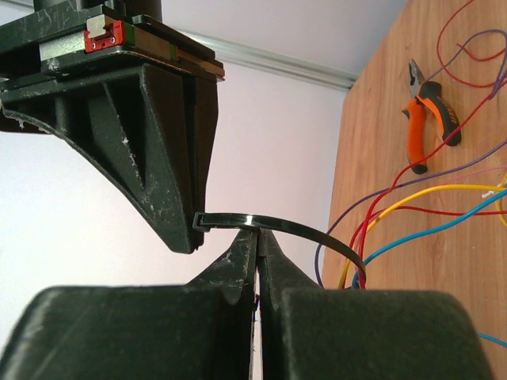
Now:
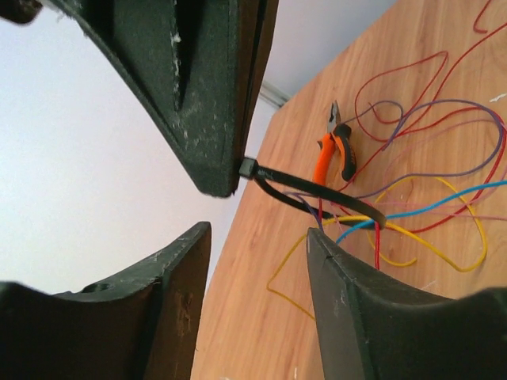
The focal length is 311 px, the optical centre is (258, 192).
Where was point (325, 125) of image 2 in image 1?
[406, 90]
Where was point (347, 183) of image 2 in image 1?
[452, 148]
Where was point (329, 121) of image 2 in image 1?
[411, 84]
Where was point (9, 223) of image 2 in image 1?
[132, 263]
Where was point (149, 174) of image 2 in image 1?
[236, 192]
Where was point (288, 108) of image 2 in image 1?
[359, 87]
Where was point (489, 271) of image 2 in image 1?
out of view
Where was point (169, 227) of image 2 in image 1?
hidden
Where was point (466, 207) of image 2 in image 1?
out of view
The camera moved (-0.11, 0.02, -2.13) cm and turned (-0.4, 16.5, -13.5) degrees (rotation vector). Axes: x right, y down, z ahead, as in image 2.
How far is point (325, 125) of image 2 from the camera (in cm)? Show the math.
Same point in image 1: (406, 90)
Lens distortion: small
With the camera's turn undone = (406, 90) rotated by (0.4, -16.5, 13.5) degrees = (325, 121)
Parallax in y = 121 - 125 = -4 px, too small to triangulate
Depth ≈ 48.6 cm
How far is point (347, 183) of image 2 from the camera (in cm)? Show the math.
Same point in image 1: (452, 148)
Lens distortion: small
With the camera's turn undone = (452, 148) rotated by (0.4, -16.5, 13.5) degrees = (349, 182)
Parallax in x = 349 - 347 = 2 px, too small to triangulate
Depth ≈ 35.5 cm
